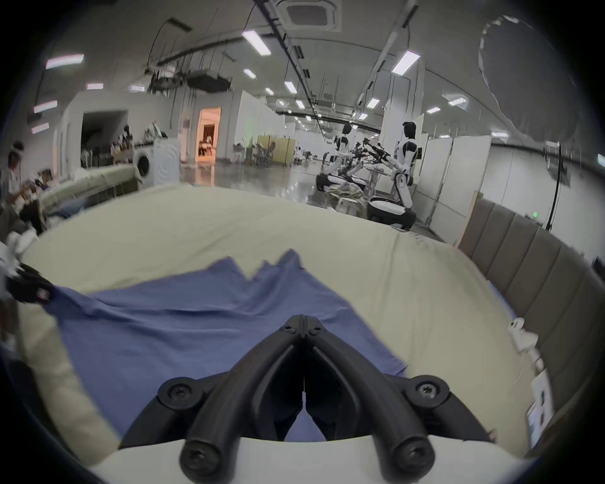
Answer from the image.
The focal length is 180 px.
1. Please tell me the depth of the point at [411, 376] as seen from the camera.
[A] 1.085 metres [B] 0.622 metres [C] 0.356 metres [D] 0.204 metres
D
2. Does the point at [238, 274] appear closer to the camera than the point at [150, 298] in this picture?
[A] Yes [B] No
B
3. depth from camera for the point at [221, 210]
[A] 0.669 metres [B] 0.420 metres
A
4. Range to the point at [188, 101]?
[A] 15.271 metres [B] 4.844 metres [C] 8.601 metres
B
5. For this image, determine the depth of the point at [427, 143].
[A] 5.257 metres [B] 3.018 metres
B
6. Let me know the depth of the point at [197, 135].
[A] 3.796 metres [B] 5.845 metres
B
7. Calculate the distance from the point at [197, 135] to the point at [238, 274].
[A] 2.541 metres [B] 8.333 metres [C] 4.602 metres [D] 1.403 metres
B
